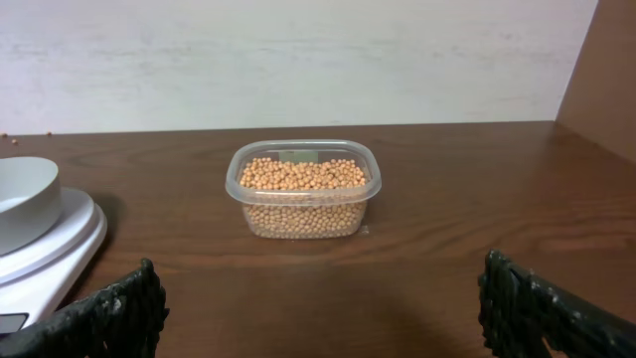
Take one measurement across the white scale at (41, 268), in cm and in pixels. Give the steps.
Real size ≈ 5.7 cm
Edge pixels: (22, 246), (69, 289)
Size in pixels = √((69 − 22)² + (289 − 246)²) = 64 px
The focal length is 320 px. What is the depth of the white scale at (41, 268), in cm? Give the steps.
Depth = focal length × real size ÷ size in pixels = 320 × 5.7 ÷ 64 = 28.5 cm
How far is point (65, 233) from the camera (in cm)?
30.8
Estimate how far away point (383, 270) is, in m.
0.312
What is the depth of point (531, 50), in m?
0.580
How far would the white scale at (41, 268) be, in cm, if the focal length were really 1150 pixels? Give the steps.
Depth = focal length × real size ÷ size in pixels = 1150 × 5.7 ÷ 64 = 102.4 cm
